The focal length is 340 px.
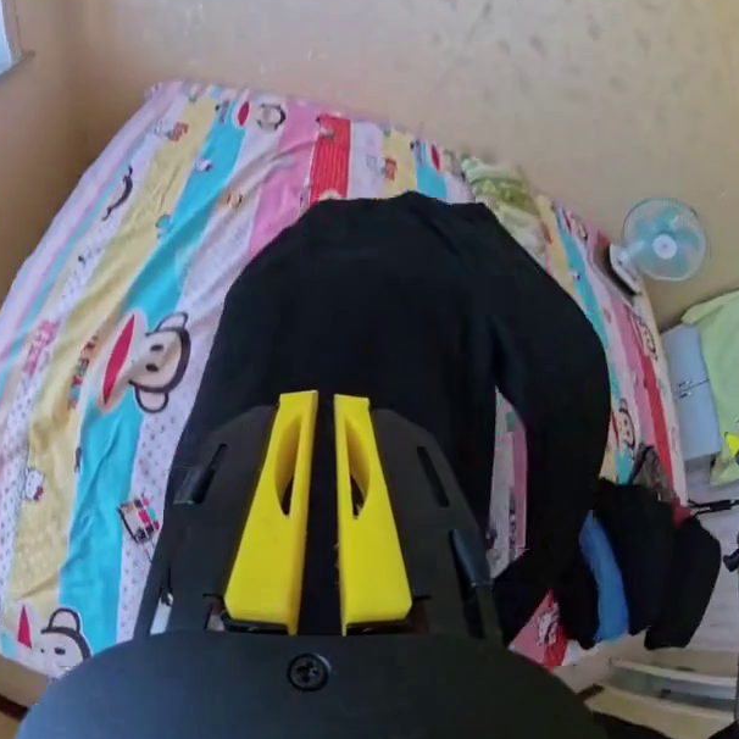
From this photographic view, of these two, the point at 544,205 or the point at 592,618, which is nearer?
the point at 592,618

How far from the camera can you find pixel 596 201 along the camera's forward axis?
1100mm

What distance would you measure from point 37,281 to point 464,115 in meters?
1.22

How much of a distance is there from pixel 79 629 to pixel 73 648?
0.105 feet

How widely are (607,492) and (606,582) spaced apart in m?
0.17

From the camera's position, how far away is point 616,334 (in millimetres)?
934

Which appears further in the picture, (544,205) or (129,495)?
(544,205)

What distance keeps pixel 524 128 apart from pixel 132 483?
4.545ft

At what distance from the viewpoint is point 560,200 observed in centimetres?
114.5

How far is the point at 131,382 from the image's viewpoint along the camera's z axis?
1.377 ft

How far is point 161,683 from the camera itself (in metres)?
0.03

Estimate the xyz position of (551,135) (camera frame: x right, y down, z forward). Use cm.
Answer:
(62.7, -78.7, 93.4)

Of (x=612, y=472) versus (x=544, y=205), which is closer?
(x=612, y=472)

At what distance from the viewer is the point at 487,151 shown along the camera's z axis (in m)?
1.03

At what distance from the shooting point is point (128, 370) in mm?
423

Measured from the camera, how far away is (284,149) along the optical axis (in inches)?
30.72

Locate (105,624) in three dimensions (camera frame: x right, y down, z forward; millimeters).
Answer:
(-336, 327, 276)

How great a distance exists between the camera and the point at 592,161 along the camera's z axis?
0.97 metres

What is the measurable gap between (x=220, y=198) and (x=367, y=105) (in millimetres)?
659

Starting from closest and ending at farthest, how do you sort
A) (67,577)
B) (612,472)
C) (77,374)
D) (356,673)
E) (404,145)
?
(356,673) → (67,577) → (77,374) → (612,472) → (404,145)

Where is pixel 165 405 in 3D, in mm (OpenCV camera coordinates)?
(-286, 46, 426)

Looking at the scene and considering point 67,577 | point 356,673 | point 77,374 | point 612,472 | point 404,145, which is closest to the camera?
point 356,673

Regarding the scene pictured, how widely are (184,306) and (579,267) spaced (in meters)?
1.15
